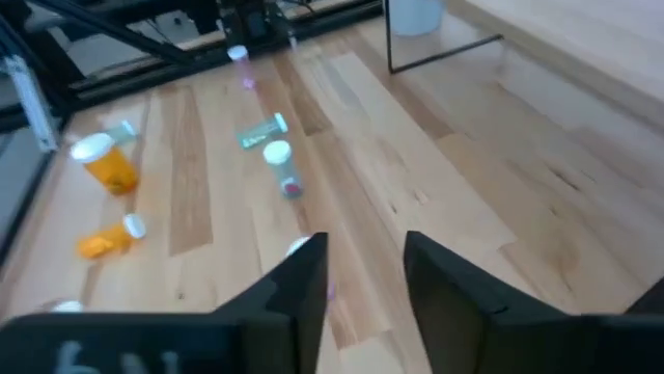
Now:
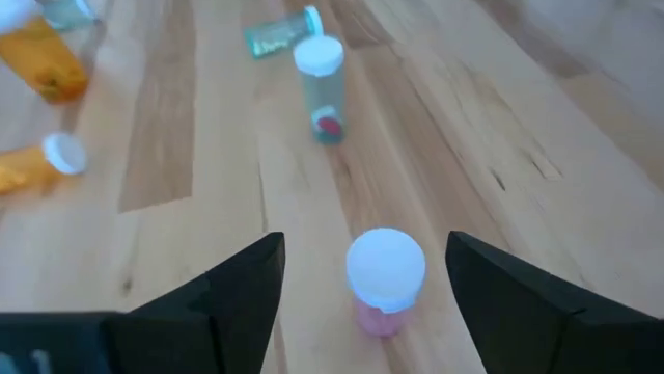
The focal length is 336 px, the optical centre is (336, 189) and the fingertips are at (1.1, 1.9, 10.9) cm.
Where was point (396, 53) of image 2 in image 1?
[335, 135]
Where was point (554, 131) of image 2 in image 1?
[429, 174]
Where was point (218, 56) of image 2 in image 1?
[221, 151]
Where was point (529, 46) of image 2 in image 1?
[420, 119]
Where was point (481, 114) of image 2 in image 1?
[386, 169]
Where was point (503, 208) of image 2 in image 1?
[395, 224]
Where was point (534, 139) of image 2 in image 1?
[417, 181]
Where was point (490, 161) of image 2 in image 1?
[389, 197]
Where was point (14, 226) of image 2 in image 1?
[108, 273]
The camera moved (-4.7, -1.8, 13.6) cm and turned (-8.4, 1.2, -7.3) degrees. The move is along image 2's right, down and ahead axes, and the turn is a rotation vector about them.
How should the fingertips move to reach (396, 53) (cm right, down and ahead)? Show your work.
Match in image 1: (335, 135)
Lens distortion: small
With the camera's turn undone = (335, 135) rotated by (8.4, -1.2, 7.3) degrees = (338, 83)
Parallax in x = 338 - 396 = -58 px
Pixels from centre = 338 - 336 = 2 px
Depth = (focal length * move right - pixels from centre * move ahead) / parallax = (336 * (-4.7) - 2 * 13.6) / (-58) = (-1579.2 - 27.2) / (-58) = -1606.4 / (-58) = 27.7 cm
Right of the camera = (x - centre x) * depth / focal length = (396 - 336) * 27.7 / 336 = 4.9 cm
Down from the camera = (y - centre y) * depth / focal length = (53 - 189) * 27.7 / 336 = -11.2 cm
Offset = (right, down, depth) - fingertips = (4.9, -11.2, 27.7) - (1.1, 1.9, 10.9) = (3.8, -13.1, 16.8) cm
Between the fingers? no
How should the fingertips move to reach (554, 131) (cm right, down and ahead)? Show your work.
Match in image 1: (429, 174)
Lens distortion: small
With the camera's turn undone = (429, 174) rotated by (8.4, -1.2, 7.3) degrees = (427, 136)
Parallax in x = 427 - 554 = -127 px
Pixels from centre = 427 - 336 = 91 px
Depth = (focal length * move right - pixels from centre * move ahead) / parallax = (336 * (-4.7) - 91 * 13.6) / (-127) = (-1579.2 - 1237.6) / (-127) = -2816.8 / (-127) = 22.2 cm
Right of the camera ≈ 14.6 cm
Down from the camera ≈ -3.9 cm
Offset = (right, down, depth) - fingertips = (14.6, -3.9, 22.2) - (1.1, 1.9, 10.9) = (13.5, -5.8, 11.3) cm
Between the fingers? no
